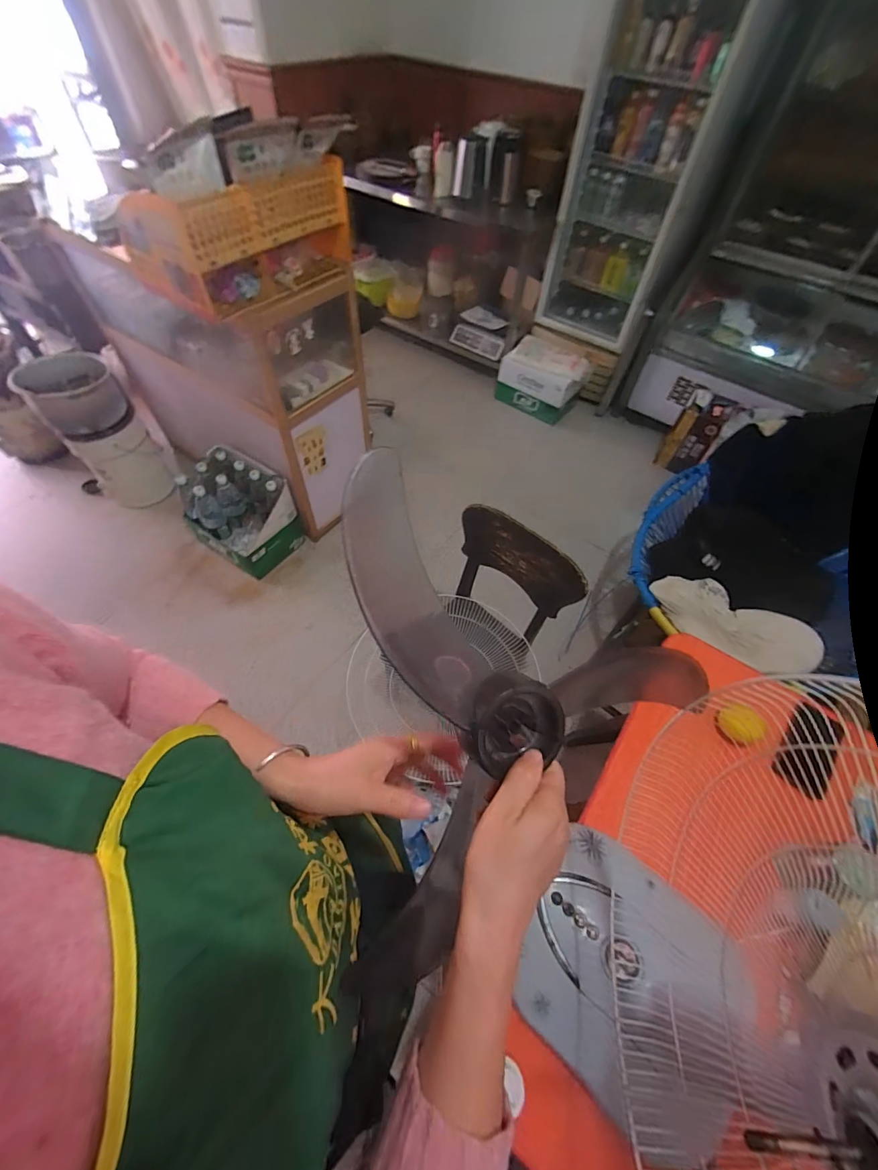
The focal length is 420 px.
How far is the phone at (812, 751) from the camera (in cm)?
70.0
